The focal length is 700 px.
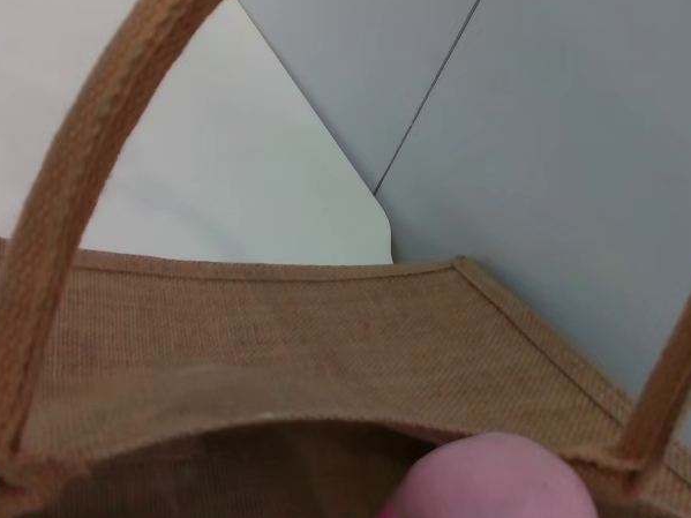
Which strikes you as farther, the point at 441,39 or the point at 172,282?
the point at 441,39

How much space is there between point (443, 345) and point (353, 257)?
0.100 meters

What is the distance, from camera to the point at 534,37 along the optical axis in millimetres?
408

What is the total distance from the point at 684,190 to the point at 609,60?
0.080 meters

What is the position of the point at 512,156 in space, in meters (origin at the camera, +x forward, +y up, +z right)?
(0.432, 0.063, 0.103)

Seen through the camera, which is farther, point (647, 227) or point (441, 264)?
point (441, 264)

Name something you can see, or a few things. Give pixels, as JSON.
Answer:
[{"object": "peach", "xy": [494, 485]}]

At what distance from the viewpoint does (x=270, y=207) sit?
18.81 inches

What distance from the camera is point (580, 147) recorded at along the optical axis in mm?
389

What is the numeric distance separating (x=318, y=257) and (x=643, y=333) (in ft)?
0.656

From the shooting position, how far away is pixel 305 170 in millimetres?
527

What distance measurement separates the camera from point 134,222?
0.417 metres

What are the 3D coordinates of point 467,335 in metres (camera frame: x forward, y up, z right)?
(0.417, -0.046, 0.073)

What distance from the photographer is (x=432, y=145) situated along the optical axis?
1.609 feet

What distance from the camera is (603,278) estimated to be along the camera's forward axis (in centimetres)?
38.6

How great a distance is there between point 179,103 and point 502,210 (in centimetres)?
25.1

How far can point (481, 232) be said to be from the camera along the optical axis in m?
0.462

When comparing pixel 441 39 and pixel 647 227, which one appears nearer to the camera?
pixel 647 227
